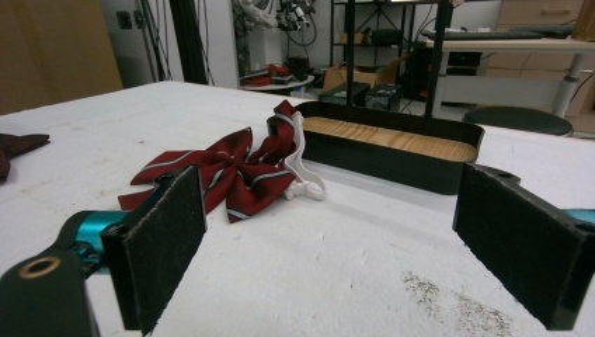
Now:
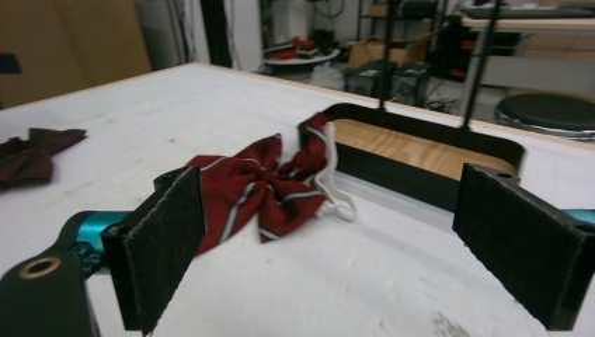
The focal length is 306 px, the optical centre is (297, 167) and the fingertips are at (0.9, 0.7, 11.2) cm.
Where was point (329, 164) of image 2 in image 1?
[297, 148]
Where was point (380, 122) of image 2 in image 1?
[349, 117]
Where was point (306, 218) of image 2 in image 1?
[275, 198]
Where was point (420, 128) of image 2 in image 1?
[387, 120]
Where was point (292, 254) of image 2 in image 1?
[261, 231]
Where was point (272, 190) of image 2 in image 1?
[241, 175]
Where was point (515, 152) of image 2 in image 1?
[475, 134]
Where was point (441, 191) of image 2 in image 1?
[409, 171]
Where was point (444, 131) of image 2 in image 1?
[409, 121]
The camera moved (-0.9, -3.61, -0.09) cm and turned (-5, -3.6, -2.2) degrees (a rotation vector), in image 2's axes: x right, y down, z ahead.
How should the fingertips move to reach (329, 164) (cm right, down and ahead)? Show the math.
Same point in image 1: (297, 148)
Lens distortion: small
Corrected for the turn = (297, 148) rotated by (5, 3.6, 2.2) degrees = (318, 121)
Parallax in y = 121 - 164 = -43 px
Pixels from centre = 121 - 167 = -46 px
Depth = (focal length · move down - pixels from centre · move ahead) / parallax = (306 · (-3.61) - (-46) · (-0.09)) / (-43) = (-1104.66 - 4.14) / (-43) = -1108.8 / (-43) = 25.8 cm
Right of the camera = (x - centre x) · depth / focal length = (329 - 297) · 25.8 / 306 = 2.7 cm
Down from the camera = (y - centre y) · depth / focal length = (164 - 167) · 25.8 / 306 = -0.3 cm
Offset = (right, down, depth) - fingertips = (2.7, -0.3, 25.8) - (0.9, 0.7, 11.2) = (1.8, -1.0, 14.6) cm
Is that point where the fingertips would close? no
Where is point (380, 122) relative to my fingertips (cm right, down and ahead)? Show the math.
Same point in image 1: (349, 117)
Lens distortion: small
Corrected for the turn = (349, 117) rotated by (5, 3.6, 2.2) degrees = (373, 91)
Parallax in y = 91 - 122 = -31 px
Pixels from centre = 91 - 167 = -76 px
Depth = (focal length · move down - pixels from centre · move ahead) / parallax = (306 · (-3.61) - (-76) · (-0.09)) / (-31) = (-1104.66 - 6.84) / (-31) = -1111.5 / (-31) = 35.9 cm
Right of the camera = (x - centre x) · depth / focal length = (380 - 297) · 35.9 / 306 = 9.7 cm
Down from the camera = (y - centre y) · depth / focal length = (122 - 167) · 35.9 / 306 = -5.3 cm
Offset = (right, down, depth) - fingertips = (9.7, -5.3, 35.9) - (0.9, 0.7, 11.2) = (8.8, -6.0, 24.7) cm
Is that point where the fingertips would close? no
